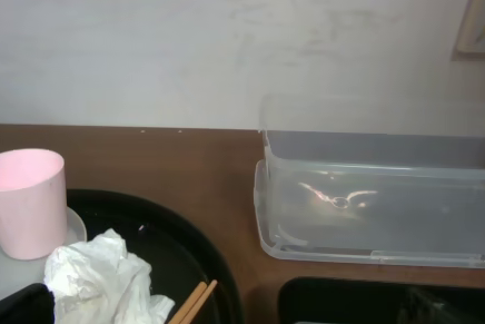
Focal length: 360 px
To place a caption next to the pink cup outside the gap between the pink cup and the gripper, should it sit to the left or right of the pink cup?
left
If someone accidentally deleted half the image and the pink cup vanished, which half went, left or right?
left
